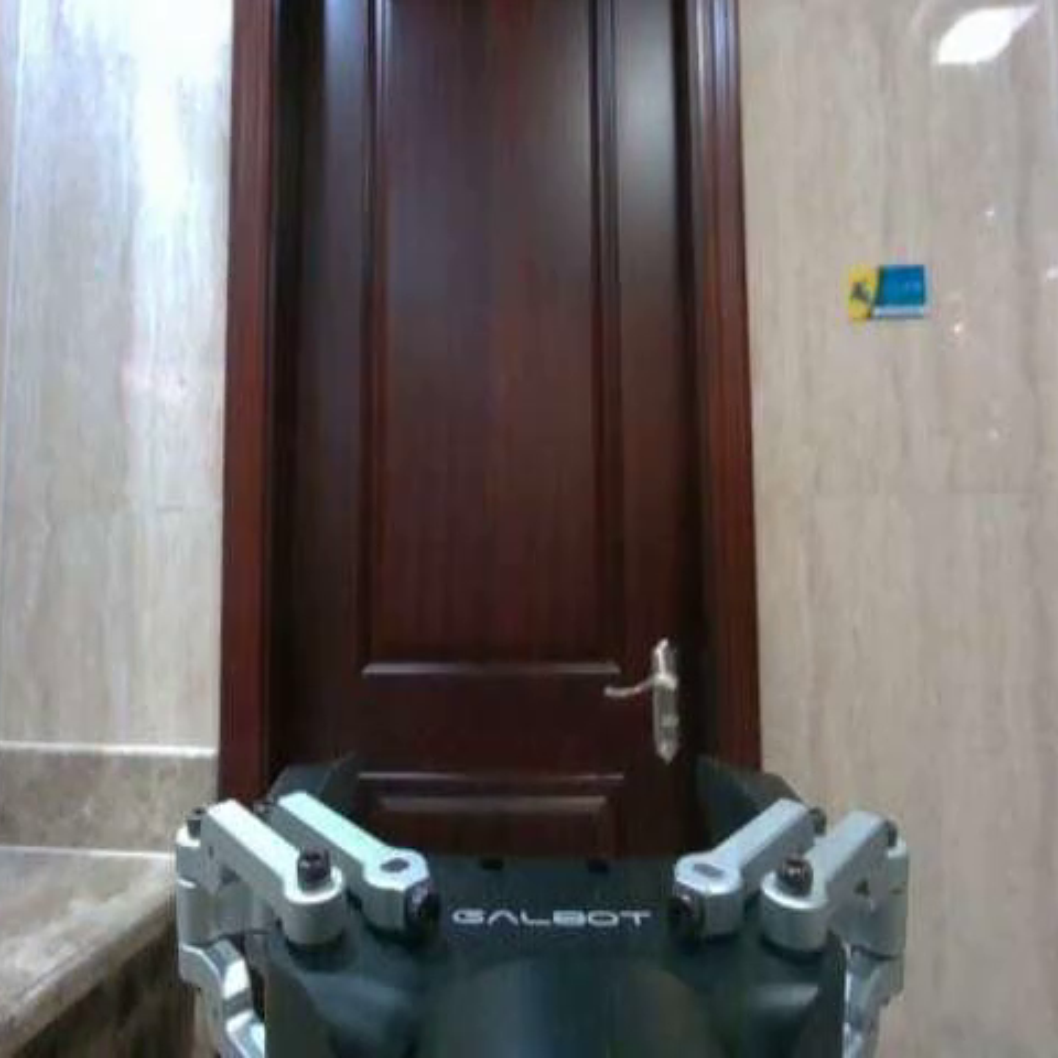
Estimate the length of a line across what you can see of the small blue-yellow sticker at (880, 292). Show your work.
Real size ≈ 11.5 cm
Endpoints: (849, 294), (926, 290)
Size in the image = √((926 - 849)² + (294 - 290)²) = 77 px
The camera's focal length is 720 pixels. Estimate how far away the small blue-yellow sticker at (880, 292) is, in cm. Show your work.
Distance from the camera = focal length · real size / size in the image = 720 · 11.5 / 77 = 107.5 cm
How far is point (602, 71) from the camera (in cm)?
124.1
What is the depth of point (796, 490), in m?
1.070
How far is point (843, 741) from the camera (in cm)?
103.6
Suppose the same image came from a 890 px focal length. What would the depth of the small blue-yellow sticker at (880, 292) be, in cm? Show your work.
Distance from the camera = focal length · real size / size in the image = 890 · 11.5 / 77 = 132.9 cm
